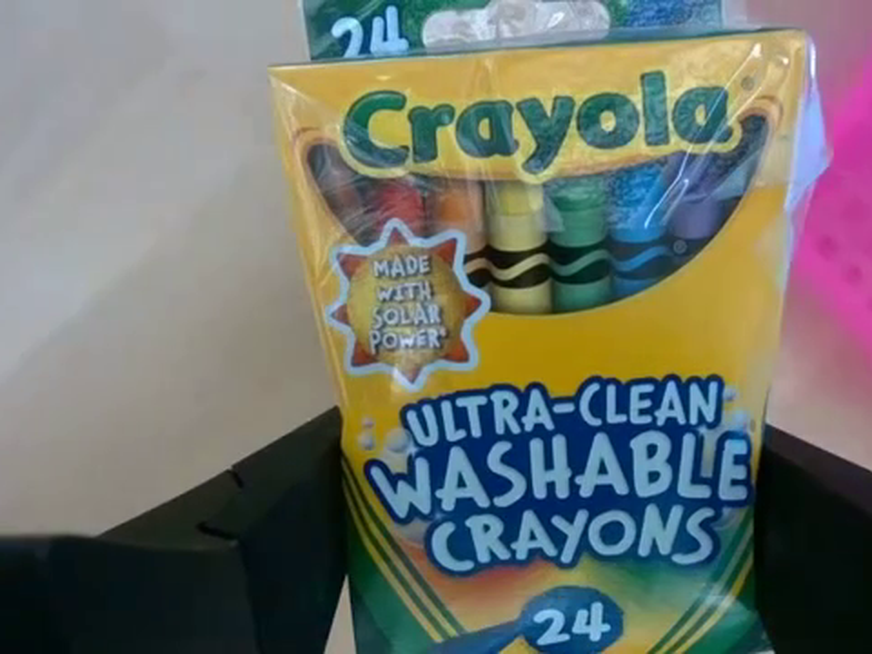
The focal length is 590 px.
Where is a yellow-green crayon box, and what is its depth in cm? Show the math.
Pixel: (551, 427)
Opposite edges: (331, 370), (775, 339)
Size in the image = sqrt((775 - 331)^2 + (370 - 339)^2) = 445 px
True size: about 6.3 cm
Depth = focal length * true size / size in the image = 590 * 6.3 / 445 = 8.4 cm
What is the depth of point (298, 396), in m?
0.180
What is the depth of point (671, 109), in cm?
7.5
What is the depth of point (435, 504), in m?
0.084
